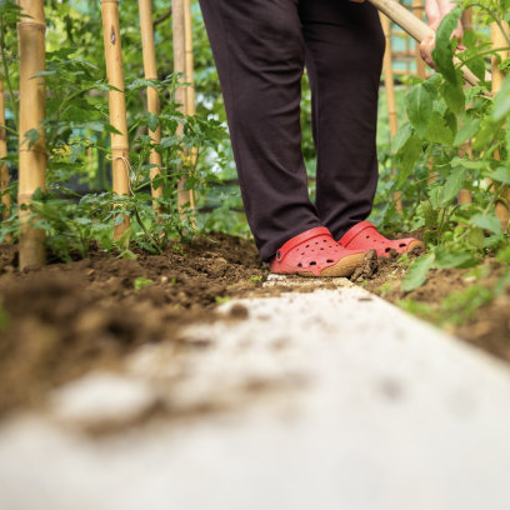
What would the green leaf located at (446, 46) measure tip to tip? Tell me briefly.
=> Estimated 14 cm.
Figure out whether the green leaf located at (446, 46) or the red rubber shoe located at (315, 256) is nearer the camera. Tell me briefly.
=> I'd say the green leaf.
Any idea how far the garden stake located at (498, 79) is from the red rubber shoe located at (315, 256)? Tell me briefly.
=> The distance is about 65 cm.
